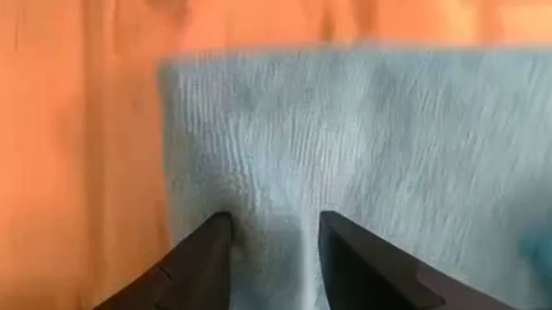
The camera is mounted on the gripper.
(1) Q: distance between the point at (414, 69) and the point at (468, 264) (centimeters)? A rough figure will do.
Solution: Approximately 7cm.
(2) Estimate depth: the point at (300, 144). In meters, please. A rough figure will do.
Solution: Approximately 0.13m.
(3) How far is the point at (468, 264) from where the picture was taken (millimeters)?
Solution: Approximately 136mm.
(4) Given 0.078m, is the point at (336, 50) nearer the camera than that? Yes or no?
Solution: No.
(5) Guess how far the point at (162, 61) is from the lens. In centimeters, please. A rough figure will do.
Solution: Approximately 13cm.
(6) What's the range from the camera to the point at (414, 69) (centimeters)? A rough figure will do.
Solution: Approximately 15cm.
